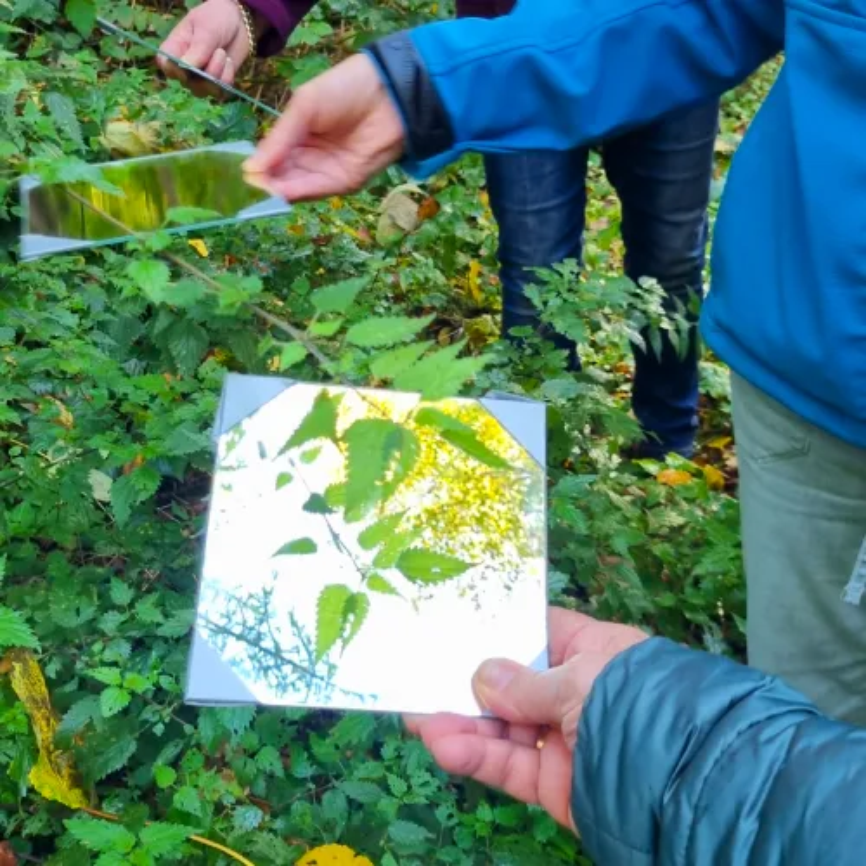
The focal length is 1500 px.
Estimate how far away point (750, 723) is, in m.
1.611
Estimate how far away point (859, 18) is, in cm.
175.4
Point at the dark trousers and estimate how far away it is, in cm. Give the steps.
Position in the image: (648, 241)
Endpoints: (586, 151), (686, 452)
Size in the image = sqrt((686 - 586)**2 + (452 - 151)**2) = 317 px
Physical size ~ 60.0 cm
Depth = focal length * physical size / size in the image = 1500 * 60.0 / 317 = 283.9 cm
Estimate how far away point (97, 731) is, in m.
2.094
